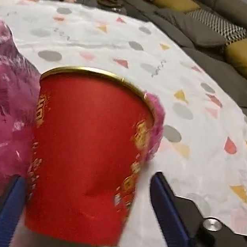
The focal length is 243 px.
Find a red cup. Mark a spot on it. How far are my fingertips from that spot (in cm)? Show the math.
Where the fingertips would meet: at (88, 181), depth ≈ 13.1 cm
Red cup: at (88, 155), depth ≈ 10.6 cm
Ahead = object depth - fingertip depth = 10.6 - 13.1 = -2.5 cm
Right of the fingertips ≈ 0.0 cm
Down from the fingertips ≈ -1.9 cm
Straight-line distance = √(ahead² + right² + down²) = √((-2.5)² + 0.0² + (-1.9)²) = 3.1 cm
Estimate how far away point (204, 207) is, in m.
0.183
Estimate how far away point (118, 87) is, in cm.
11.6
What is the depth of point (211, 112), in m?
0.322
